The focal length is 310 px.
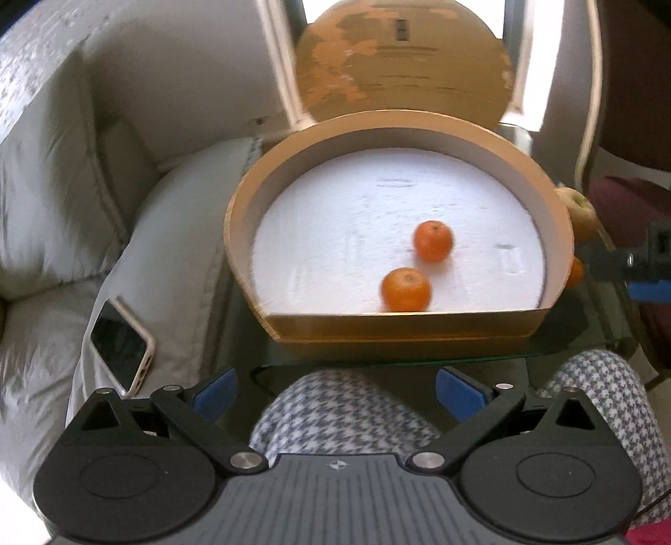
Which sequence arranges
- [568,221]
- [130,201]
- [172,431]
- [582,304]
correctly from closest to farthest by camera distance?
[172,431]
[568,221]
[582,304]
[130,201]

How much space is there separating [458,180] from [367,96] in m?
0.190

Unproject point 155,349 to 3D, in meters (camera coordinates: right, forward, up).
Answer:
(-0.211, 0.306, -0.056)

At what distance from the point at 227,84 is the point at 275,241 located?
1.165 feet

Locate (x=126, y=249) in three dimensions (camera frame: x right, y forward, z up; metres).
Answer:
(-0.358, 0.426, 0.084)

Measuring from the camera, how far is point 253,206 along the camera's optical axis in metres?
0.347

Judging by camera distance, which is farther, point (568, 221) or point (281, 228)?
point (281, 228)

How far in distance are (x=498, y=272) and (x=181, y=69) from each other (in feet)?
1.976

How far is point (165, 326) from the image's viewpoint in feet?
1.050

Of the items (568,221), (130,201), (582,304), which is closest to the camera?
(568,221)

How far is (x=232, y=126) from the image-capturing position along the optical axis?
0.510 metres

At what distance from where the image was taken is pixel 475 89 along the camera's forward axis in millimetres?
359

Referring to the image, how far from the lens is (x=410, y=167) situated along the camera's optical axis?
1.277 feet

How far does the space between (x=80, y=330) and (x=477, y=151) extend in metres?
0.746

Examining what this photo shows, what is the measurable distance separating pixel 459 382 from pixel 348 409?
129 mm

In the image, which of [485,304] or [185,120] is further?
[185,120]

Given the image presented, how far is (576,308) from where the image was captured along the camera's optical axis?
31.9 cm

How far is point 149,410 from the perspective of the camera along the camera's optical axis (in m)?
0.081

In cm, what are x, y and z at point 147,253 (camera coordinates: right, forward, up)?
(-28.0, 38.5, 6.6)

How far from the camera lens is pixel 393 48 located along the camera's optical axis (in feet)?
1.172

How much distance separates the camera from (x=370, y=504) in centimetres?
4.7

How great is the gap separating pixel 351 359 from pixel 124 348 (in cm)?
27.4

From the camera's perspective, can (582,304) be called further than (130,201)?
No
